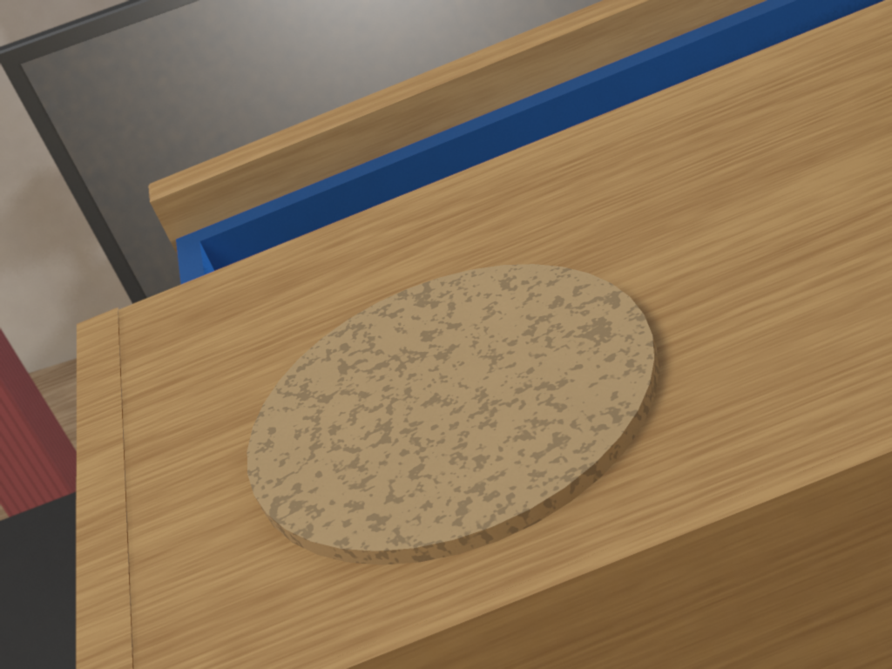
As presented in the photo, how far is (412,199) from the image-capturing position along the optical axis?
0.429 m

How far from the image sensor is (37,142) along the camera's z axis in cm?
283.2

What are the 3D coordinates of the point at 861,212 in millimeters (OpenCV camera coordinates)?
(94, -28, 357)

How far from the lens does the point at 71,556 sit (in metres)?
1.287

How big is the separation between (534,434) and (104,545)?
0.100 meters

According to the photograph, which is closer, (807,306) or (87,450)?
(807,306)

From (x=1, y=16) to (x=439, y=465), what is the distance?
2548 mm

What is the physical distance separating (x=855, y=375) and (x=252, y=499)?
0.431ft

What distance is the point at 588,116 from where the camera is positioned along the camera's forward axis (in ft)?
1.712

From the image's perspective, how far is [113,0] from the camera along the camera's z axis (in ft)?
8.815

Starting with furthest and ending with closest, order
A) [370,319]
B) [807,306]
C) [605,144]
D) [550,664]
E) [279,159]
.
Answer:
[279,159], [605,144], [370,319], [807,306], [550,664]

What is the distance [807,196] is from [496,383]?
0.089 meters

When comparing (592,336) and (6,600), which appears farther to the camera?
(6,600)

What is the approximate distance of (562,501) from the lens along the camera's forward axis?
0.311 metres

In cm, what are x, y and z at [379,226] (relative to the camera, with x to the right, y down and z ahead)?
(-1.8, -2.9, 42.3)

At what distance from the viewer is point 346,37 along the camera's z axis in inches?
30.30

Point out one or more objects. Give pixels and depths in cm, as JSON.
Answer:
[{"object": "coaster", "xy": [453, 414], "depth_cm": 34.1}]

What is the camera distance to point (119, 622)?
328 millimetres
